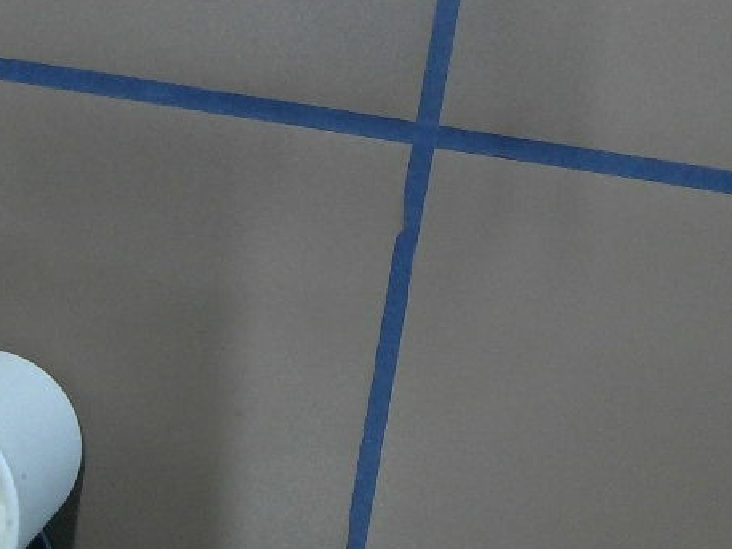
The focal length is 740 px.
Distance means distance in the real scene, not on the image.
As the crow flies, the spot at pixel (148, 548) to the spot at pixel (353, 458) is 105 mm.
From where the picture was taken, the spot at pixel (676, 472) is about 350 mm away.
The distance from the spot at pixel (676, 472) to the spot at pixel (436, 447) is 110 mm.
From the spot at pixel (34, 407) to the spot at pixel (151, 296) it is 69 mm.
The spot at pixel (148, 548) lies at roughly 340 mm from the camera.
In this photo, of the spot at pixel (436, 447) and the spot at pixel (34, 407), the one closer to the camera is the spot at pixel (34, 407).
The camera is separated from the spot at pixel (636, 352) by 345 mm.
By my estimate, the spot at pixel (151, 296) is 331 mm from the camera.
